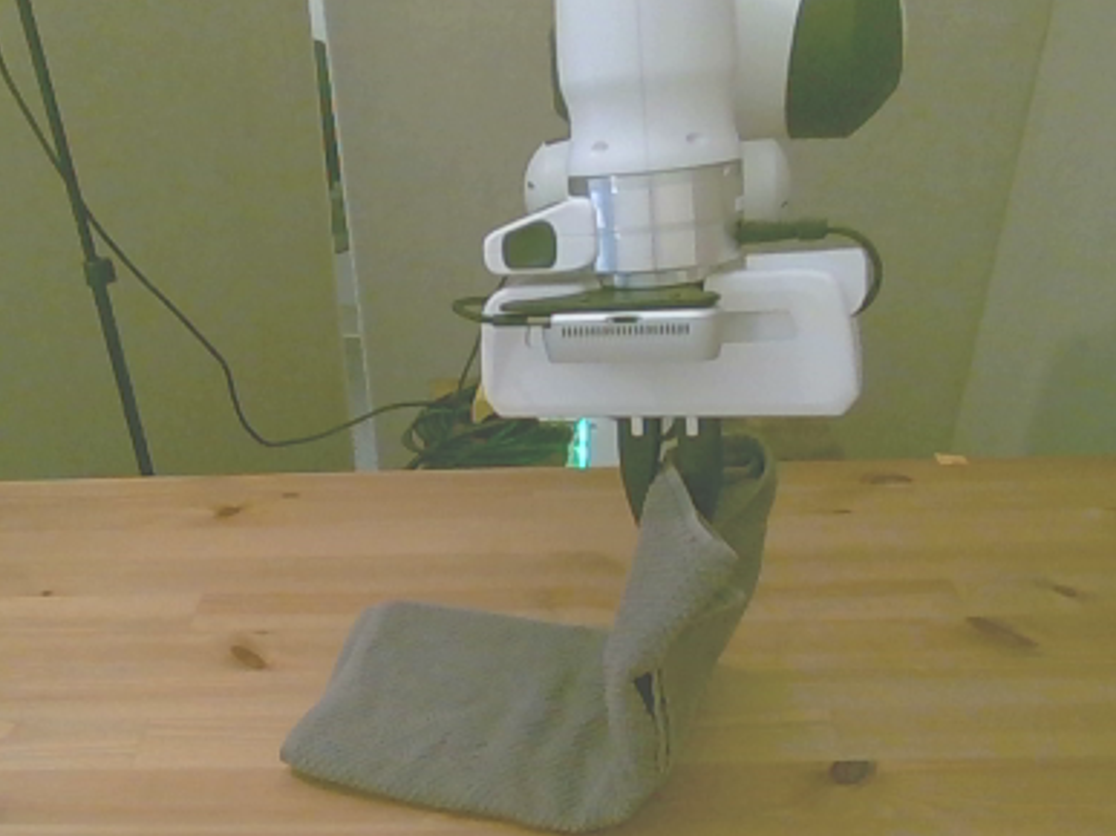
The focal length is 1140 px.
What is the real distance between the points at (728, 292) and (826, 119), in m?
0.118
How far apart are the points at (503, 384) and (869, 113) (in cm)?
23.8
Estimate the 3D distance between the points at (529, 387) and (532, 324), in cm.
3.4
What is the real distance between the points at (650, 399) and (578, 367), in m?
0.042
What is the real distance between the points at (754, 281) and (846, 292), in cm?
4.4
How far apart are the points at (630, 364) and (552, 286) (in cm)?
5.7
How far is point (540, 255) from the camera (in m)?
0.576
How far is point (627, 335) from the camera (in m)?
0.593
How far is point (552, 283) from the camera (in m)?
0.586
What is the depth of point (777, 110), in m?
0.595
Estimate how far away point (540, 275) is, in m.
0.580
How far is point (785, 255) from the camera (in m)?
0.559
